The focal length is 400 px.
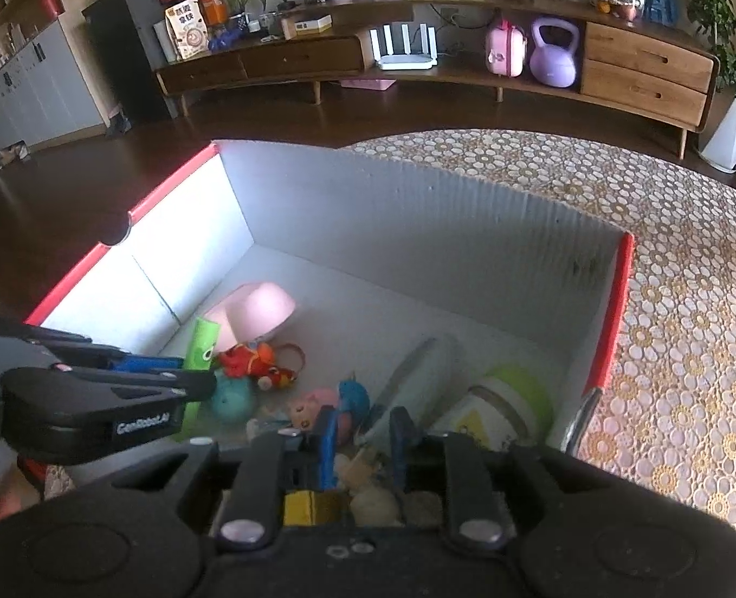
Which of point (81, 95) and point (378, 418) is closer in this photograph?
point (378, 418)

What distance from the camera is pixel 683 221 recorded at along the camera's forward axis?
303 millimetres

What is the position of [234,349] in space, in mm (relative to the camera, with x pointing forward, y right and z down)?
(241, -83, 31)

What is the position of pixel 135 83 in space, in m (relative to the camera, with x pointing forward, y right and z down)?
(1.785, -1.312, -1.254)

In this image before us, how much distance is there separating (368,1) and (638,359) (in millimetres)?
1588

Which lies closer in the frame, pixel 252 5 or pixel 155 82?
pixel 252 5

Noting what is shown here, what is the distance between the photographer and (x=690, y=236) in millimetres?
289

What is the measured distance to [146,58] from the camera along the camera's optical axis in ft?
5.348

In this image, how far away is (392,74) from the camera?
144.0 centimetres

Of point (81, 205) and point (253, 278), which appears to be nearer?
point (253, 278)

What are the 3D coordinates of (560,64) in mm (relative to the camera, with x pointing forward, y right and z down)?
(1133, 675, -836)

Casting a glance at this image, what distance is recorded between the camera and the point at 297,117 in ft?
5.362

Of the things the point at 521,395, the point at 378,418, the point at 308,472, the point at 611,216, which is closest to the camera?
the point at 308,472

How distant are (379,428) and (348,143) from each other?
1.386 meters

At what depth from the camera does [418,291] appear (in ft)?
0.901

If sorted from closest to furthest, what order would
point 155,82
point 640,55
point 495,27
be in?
point 640,55 < point 495,27 < point 155,82

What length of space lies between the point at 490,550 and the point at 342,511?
0.513 ft

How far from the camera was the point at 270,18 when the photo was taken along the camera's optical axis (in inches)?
58.63

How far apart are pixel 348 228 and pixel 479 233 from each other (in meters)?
0.094

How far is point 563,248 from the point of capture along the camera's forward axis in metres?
0.185

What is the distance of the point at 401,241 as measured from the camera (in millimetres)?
249

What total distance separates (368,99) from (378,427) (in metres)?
1.718

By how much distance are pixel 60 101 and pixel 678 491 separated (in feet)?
11.246
